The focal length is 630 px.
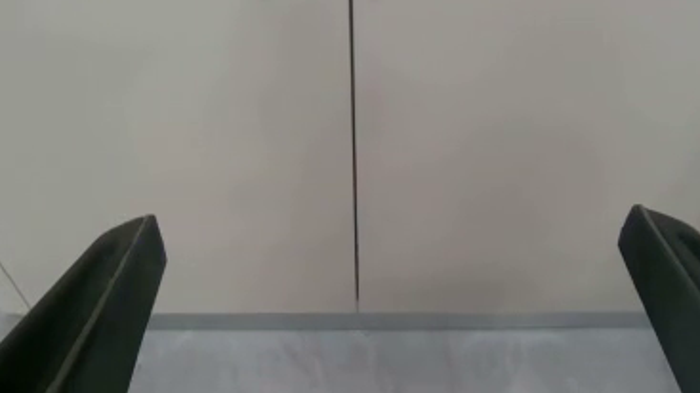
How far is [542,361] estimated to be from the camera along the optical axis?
31.31 inches

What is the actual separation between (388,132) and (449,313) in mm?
287

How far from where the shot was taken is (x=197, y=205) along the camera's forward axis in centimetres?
60.5

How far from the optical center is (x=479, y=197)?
608mm

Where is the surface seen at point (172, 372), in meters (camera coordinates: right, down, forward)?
(-0.229, 0.227, 0.775)

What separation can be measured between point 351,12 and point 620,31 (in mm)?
207

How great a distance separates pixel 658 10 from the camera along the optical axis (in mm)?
476

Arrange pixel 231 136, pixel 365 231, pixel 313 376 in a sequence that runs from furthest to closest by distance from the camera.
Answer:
pixel 313 376 → pixel 365 231 → pixel 231 136

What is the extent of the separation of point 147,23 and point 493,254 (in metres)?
0.408

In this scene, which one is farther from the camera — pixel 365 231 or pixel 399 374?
pixel 399 374

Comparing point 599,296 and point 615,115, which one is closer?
point 615,115

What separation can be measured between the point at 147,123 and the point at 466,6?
0.914 feet

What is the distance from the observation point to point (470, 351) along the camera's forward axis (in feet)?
2.648

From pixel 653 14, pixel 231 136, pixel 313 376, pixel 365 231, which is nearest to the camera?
pixel 653 14

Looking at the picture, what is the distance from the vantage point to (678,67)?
1.676 ft

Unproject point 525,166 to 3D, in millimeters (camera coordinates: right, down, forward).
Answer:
(163, -27, 582)

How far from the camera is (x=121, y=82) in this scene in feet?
1.673

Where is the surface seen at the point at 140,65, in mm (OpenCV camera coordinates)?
(-166, -102, 499)

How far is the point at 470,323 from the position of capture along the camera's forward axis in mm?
827

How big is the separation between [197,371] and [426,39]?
51.8cm

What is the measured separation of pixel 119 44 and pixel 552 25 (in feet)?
1.086

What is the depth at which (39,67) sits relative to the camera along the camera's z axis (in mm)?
499

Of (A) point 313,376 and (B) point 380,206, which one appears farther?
(A) point 313,376
